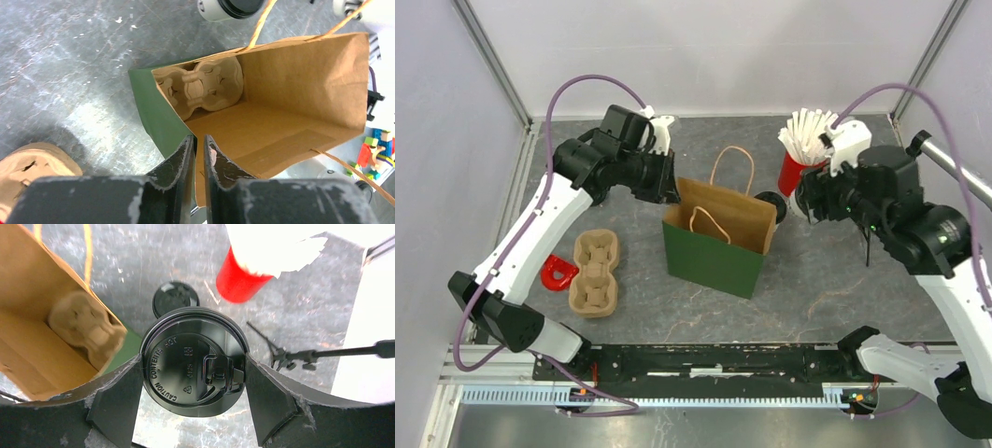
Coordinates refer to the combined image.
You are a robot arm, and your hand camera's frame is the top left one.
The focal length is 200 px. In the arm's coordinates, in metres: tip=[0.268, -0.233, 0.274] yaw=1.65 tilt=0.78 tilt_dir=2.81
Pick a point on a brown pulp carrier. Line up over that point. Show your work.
Brown pulp carrier: at (205, 86)
Going straight down, the gripper lands at: (148, 100)
Error right in the image ≈ 0.106 m
Error up in the image ≈ 0.024 m
Image right, in the arm's axes = (cos(yaw), sin(yaw)) = (cos(1.65), sin(1.65)) = (-0.079, 0.997)
Image up, in the arm's axes = (-sin(yaw), cos(yaw)) = (-0.997, -0.079)
Move = error right · image right + error up · image up = 0.106 · (-0.079, 0.997) + 0.024 · (-0.997, -0.079) = (-0.032, 0.104) m
Target = tip + move = (0.268, -0.233) + (-0.032, 0.104) = (0.236, -0.129) m
Distance to move = √((-0.032)² + 0.104²) = 0.109 m
Lined up to begin with (within 0.02 m)? 0.109 ≥ 0.02, so no
